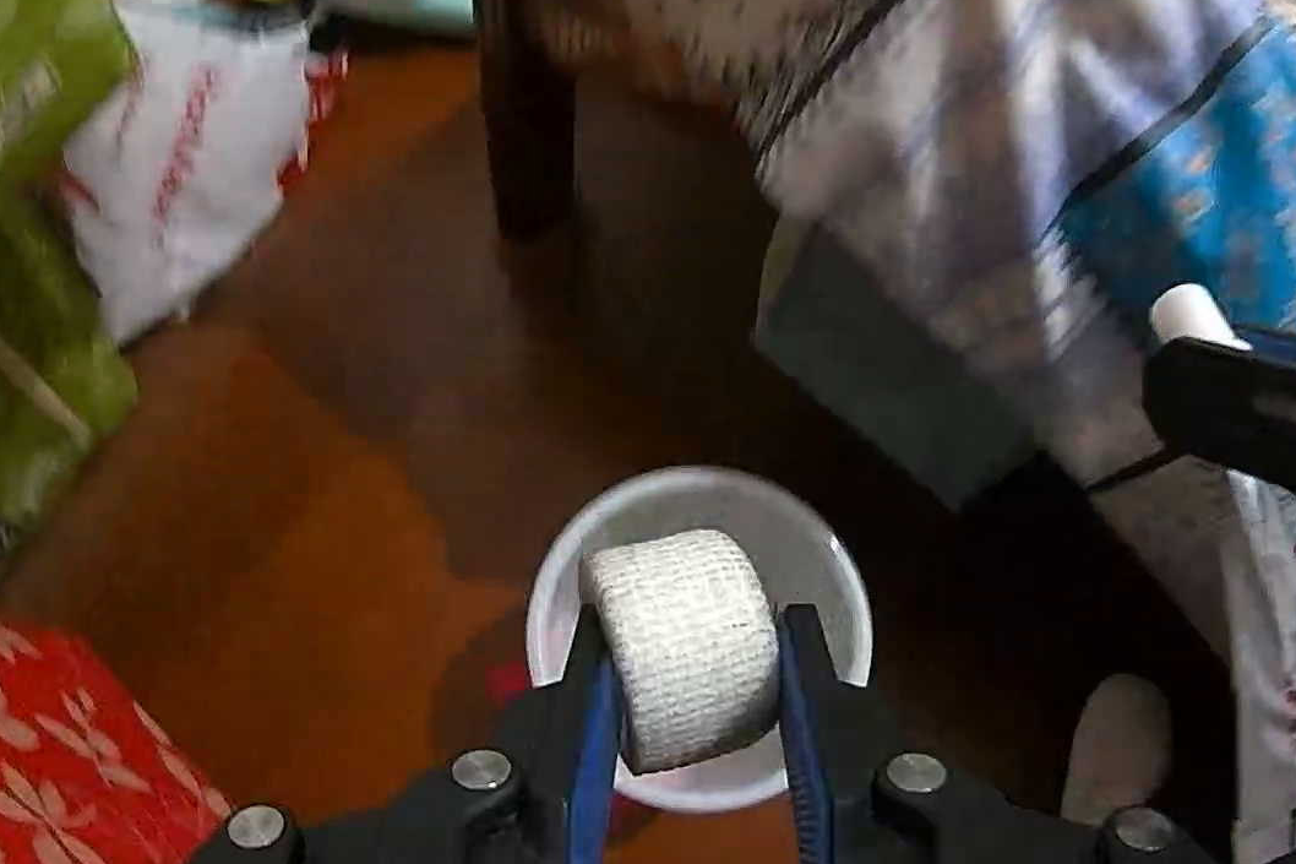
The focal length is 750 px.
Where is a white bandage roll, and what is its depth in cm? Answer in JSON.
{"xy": [684, 604], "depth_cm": 9.5}
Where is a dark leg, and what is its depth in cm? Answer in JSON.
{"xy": [527, 96], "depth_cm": 46.9}
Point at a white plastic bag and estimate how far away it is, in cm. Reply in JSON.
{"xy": [180, 168], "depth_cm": 50.2}
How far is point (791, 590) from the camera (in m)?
0.454
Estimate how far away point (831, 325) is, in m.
0.574
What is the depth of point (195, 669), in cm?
48.4
